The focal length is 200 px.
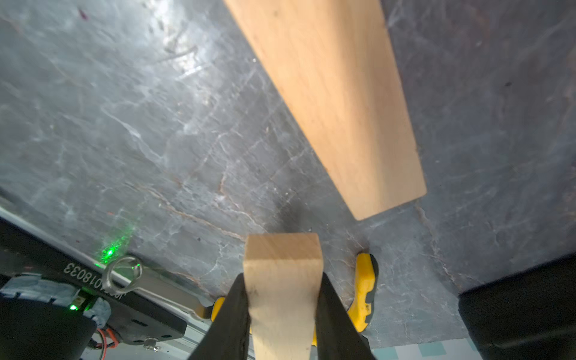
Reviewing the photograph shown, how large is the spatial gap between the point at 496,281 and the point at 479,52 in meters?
0.178

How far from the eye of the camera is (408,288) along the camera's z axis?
161mm

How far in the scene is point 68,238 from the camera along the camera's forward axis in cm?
11.8

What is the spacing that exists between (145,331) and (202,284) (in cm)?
4.9

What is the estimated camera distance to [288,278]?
0.250ft

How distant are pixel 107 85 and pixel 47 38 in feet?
0.057

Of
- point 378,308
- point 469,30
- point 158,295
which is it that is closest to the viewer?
point 469,30

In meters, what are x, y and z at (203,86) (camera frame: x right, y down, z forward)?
(-0.028, -0.029, 0.070)

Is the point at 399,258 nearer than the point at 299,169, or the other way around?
the point at 299,169

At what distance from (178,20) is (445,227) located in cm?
15.6

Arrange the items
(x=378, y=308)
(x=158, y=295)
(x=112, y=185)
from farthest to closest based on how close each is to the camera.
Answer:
(x=378, y=308) > (x=158, y=295) > (x=112, y=185)

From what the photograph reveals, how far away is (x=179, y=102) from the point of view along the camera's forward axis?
0.073 metres

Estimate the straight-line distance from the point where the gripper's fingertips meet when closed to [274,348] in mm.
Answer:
30

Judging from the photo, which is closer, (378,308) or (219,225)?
(219,225)

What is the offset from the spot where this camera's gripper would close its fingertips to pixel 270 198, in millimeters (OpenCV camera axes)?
(-7, -39, 7)

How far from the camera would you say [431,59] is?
0.066 m

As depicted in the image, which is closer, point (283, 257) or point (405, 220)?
point (283, 257)

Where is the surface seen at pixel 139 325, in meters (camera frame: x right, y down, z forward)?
(-0.102, 0.101, 0.143)

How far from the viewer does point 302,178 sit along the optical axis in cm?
9.4

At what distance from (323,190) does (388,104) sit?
0.160 ft

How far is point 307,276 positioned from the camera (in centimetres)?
7.6

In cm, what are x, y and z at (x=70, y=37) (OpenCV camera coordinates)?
(-6.5, -3.9, 6.1)

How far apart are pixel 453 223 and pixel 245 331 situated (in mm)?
122

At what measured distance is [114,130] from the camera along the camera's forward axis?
0.079 metres

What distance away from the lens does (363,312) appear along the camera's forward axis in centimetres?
14.4

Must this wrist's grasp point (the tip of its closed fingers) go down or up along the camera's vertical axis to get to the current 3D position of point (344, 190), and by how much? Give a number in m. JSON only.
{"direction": "up", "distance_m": 0.045}

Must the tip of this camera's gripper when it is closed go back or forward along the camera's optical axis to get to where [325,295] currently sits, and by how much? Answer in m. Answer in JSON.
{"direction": "back", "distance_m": 0.017}
